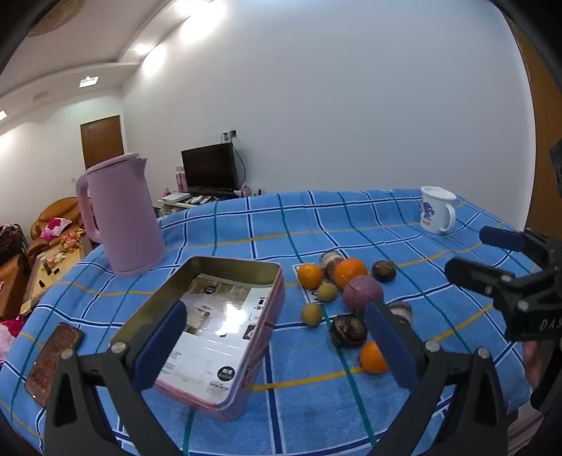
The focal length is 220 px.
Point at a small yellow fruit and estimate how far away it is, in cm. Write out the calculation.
Location: (311, 314)
Edges: (311, 302), (311, 326)
Size in pixels = 326 - 302 = 24 px
Real size ≈ 2.8 cm
Distance = focal length · real size / size in pixels = 220 · 2.8 / 24 = 25.7 cm
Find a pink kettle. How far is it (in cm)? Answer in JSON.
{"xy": [129, 233], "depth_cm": 33.3}
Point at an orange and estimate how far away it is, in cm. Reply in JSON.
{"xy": [373, 363], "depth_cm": 15.9}
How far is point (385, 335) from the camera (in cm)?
8.0
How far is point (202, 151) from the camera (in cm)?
188.2
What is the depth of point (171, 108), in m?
2.087
